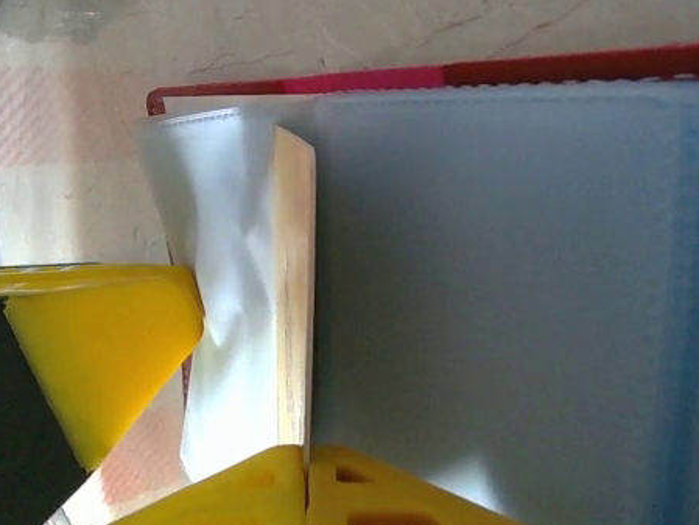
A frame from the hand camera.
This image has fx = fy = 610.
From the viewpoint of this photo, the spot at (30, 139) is 31.4 cm away.
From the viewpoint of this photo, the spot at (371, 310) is 10.5 cm away.
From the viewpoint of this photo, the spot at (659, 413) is 6.8 cm away.
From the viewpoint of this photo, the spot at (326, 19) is 11.0 cm away.
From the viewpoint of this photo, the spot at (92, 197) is 23.9 cm away.
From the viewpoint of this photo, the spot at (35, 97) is 29.4 cm away.
